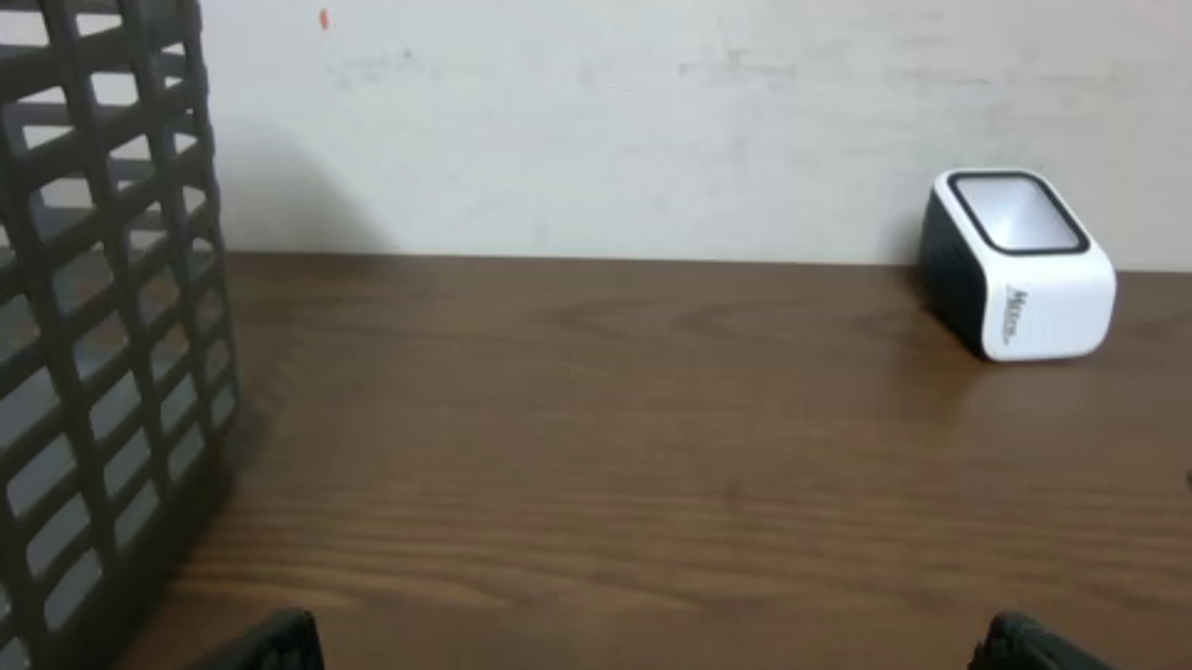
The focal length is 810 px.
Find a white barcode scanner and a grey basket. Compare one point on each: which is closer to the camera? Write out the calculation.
White barcode scanner: at (1015, 268), depth ≈ 47.3 cm
Grey basket: at (40, 369), depth ≈ 22.4 cm
Depths: 22.4 < 47.3
Closer to the camera: grey basket
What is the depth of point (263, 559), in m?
0.336
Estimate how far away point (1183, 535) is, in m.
0.369
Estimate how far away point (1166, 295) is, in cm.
59.7
